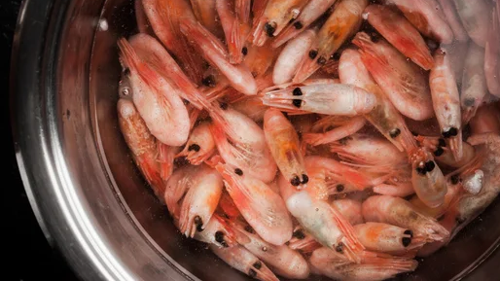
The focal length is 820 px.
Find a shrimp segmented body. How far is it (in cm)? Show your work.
Pixel: (322, 99)
Edges: (263, 97), (375, 101)
Size in the image = √((375 − 263)² + (101 − 97)²) = 112 px
Real size ≈ 5.7 cm
Depth = focal length × real size / size in the image = 820 × 5.7 / 112 = 41.7 cm
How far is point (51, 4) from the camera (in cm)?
36.8
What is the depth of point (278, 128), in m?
0.421
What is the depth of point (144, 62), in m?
0.420
